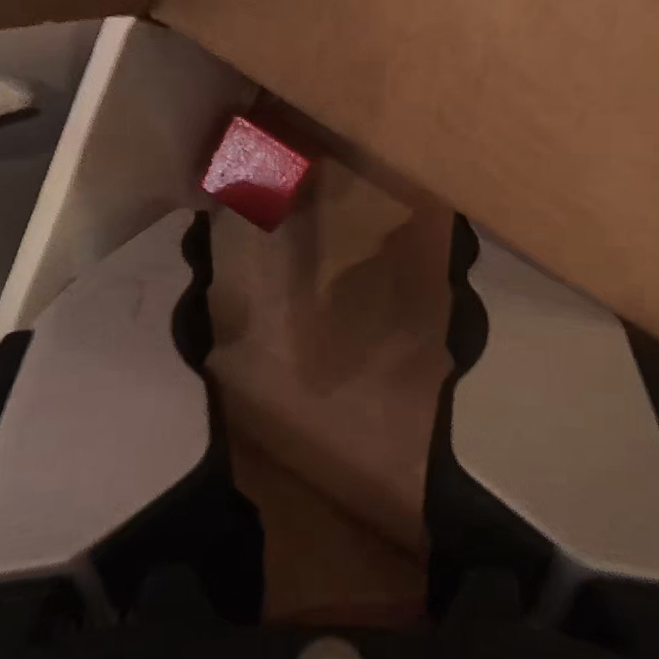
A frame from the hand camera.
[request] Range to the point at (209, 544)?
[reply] approx. 8.0 cm
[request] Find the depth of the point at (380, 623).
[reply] approx. 17.7 cm
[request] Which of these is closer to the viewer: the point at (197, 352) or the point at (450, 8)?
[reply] the point at (450, 8)
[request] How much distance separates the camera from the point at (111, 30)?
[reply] approx. 9.6 cm
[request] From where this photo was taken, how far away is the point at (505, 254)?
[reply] approx. 10.8 cm
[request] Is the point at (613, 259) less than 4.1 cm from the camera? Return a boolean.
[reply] false
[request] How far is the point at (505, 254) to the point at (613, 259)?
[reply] approx. 2.5 cm
